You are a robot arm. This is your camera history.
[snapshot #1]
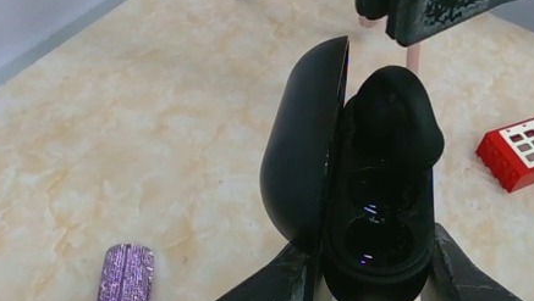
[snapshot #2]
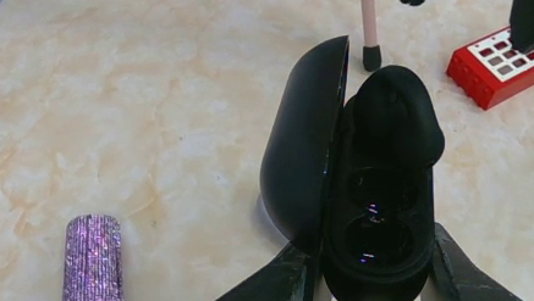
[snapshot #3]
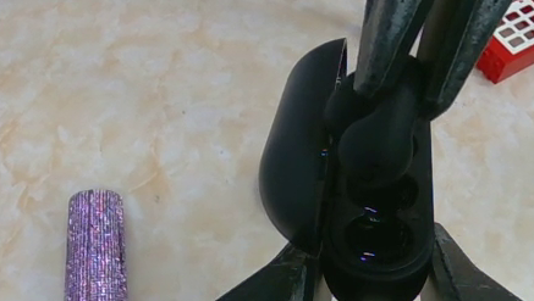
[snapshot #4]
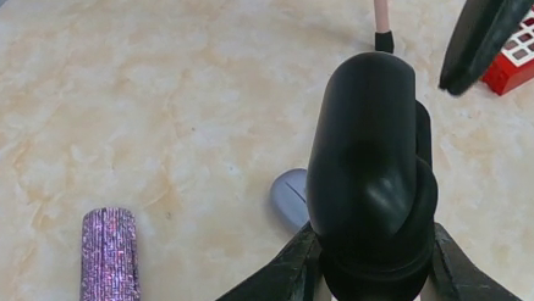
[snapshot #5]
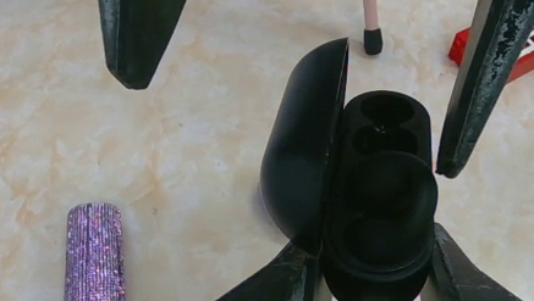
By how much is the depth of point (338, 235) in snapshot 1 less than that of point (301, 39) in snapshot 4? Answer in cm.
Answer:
45.1 centimeters
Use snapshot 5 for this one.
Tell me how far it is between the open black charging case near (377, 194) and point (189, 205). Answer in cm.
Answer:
35.7 centimeters
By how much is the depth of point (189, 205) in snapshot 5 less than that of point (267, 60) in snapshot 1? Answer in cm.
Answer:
18.4 centimeters
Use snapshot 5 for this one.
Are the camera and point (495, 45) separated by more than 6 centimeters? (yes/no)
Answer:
Yes
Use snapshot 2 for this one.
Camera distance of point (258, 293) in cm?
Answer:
9.4 centimeters
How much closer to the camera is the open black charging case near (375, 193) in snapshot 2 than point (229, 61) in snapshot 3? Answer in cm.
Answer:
41.0 centimeters
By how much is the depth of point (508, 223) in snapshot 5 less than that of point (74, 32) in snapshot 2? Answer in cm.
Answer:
15.2 centimeters
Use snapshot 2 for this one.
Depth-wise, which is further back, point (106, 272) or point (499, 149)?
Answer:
Point (499, 149)
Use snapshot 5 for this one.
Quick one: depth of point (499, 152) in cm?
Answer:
47.3 centimeters
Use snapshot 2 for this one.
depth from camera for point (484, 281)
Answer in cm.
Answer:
9.2 centimeters
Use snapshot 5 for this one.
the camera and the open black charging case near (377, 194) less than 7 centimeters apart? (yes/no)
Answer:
No
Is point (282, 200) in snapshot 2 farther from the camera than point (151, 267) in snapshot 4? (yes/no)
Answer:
No
